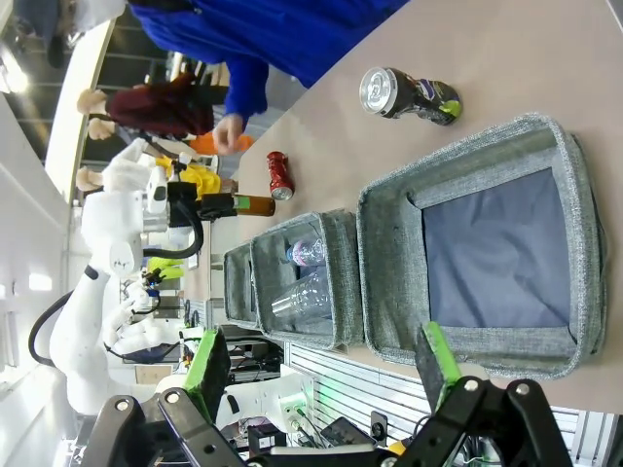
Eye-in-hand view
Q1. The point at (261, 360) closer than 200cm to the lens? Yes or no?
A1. No.

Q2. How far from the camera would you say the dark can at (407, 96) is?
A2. 36cm.

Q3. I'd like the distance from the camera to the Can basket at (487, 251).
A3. 37cm.

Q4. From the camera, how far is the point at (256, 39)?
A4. 68cm.

